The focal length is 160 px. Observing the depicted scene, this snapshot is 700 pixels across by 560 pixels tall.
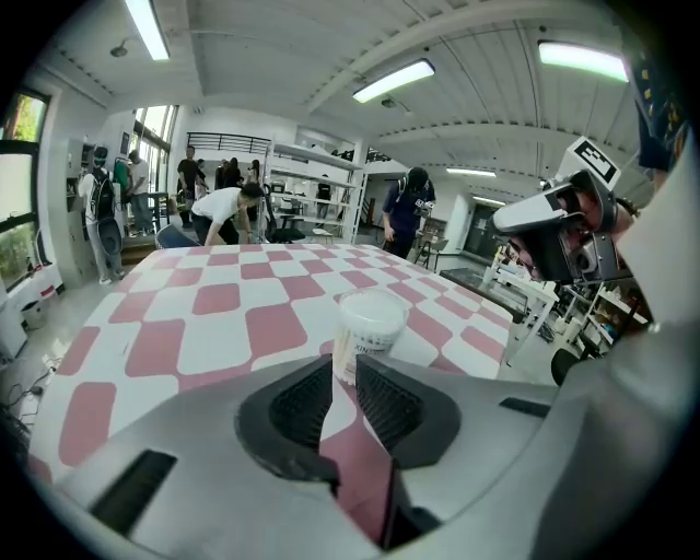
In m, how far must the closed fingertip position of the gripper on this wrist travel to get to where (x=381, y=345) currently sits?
0.018

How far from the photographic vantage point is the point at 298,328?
0.196 m

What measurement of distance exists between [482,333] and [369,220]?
593.9 centimetres

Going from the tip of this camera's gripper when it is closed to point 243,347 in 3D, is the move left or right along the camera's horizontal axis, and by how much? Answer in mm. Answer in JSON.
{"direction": "left", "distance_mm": 118}

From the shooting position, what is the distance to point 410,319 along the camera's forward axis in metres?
0.257

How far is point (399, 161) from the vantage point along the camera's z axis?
4.291 meters

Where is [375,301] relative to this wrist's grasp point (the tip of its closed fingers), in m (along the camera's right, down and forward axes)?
(0.016, -0.033, 0.031)

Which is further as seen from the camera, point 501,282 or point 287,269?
point 501,282

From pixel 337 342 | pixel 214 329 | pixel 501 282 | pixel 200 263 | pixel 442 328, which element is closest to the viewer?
pixel 337 342

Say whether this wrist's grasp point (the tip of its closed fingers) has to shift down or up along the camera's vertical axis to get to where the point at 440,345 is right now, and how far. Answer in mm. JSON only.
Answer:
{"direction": "down", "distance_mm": 43}

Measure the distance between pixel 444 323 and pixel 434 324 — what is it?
2.4 centimetres

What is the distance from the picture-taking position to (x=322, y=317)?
22.5 centimetres

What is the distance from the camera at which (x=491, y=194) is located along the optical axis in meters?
4.489

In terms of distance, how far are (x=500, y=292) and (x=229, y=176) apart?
16.238 ft

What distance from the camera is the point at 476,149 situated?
8.051 ft

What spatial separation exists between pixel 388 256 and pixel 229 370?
59.0 cm

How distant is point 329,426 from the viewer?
10.1 centimetres

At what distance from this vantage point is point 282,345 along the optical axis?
0.167 meters

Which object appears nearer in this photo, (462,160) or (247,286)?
(247,286)

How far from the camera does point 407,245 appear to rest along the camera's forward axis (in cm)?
195.0

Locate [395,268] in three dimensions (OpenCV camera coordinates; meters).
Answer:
(0.147, -0.028, 0.499)

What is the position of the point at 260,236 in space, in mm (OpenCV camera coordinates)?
(-1498, -707, 2622)

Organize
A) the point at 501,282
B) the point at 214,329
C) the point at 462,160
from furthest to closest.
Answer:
the point at 462,160
the point at 501,282
the point at 214,329

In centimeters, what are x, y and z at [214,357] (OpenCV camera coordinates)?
(-13.2, 7.9, 12.9)

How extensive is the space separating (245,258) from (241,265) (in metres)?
0.042

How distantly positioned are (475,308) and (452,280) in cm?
81.8
